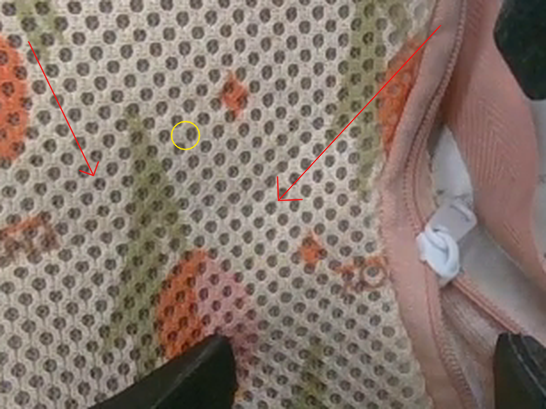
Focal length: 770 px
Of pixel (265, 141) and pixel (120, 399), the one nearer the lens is pixel (120, 399).
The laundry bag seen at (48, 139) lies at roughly 13 cm from the camera.
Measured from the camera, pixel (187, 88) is 14 cm away.
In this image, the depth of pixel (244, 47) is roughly 14 cm.
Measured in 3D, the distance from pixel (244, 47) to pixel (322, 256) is 4 cm.
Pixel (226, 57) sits 14 cm from the camera.
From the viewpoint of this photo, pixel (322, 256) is 14 cm away.
